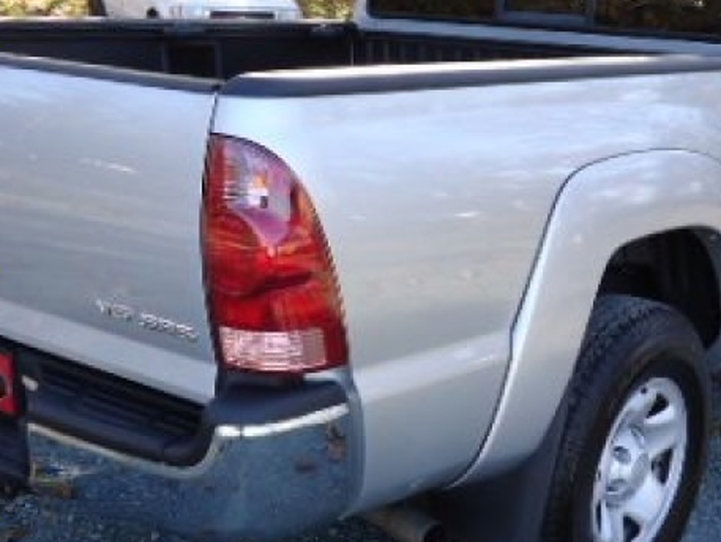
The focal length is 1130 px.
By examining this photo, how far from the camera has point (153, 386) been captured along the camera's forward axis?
89.9 inches

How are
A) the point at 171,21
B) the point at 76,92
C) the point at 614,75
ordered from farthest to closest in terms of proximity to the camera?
the point at 171,21 > the point at 614,75 > the point at 76,92

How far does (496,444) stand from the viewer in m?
2.51

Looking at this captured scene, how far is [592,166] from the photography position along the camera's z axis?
261 cm

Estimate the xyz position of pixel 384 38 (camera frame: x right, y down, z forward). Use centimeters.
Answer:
(10, -95, 471)

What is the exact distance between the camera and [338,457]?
2.16 meters

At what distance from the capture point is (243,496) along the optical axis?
212 centimetres

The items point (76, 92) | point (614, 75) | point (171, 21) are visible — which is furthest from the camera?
point (171, 21)

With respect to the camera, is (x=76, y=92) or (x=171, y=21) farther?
(x=171, y=21)

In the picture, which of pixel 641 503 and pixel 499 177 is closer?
pixel 499 177

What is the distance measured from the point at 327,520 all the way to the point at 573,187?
93 centimetres

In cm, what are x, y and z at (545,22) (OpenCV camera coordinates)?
(69, -92, 422)

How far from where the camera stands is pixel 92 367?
2.39 m

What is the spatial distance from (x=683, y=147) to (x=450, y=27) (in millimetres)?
1764

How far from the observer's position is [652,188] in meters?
2.77

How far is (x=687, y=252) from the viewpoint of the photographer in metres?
3.39

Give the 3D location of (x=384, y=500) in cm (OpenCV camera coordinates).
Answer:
(5, 48, 236)

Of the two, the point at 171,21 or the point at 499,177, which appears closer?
the point at 499,177

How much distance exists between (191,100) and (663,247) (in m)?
1.74

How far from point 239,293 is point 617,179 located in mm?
1064

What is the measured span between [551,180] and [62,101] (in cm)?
103

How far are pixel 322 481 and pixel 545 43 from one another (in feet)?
8.01

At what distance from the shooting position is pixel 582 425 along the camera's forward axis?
2.70 metres
